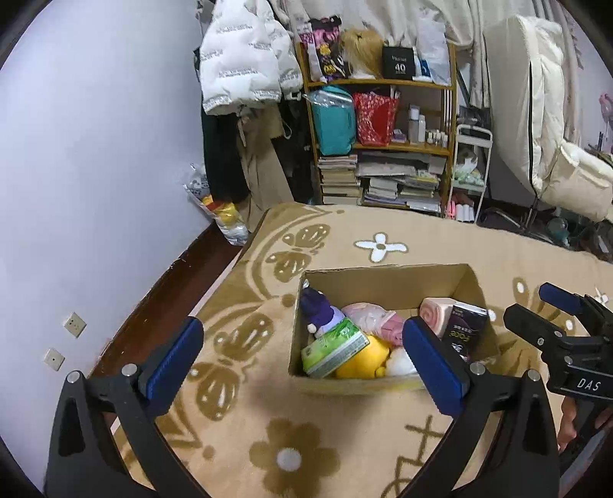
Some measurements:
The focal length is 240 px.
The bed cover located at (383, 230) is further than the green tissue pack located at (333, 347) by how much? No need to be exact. 12 in
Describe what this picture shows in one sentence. Black robot grippers with blue pads reach over a bed with a tan floral cover, where an open cardboard box holds soft toys and packaged items, with a cluttered shelf and hanging clothes behind it.
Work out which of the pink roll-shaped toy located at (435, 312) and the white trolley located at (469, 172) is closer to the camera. The pink roll-shaped toy
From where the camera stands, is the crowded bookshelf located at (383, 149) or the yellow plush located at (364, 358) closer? The yellow plush
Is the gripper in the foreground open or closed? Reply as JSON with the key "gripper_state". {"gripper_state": "open"}
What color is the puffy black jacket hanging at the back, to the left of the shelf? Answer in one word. White
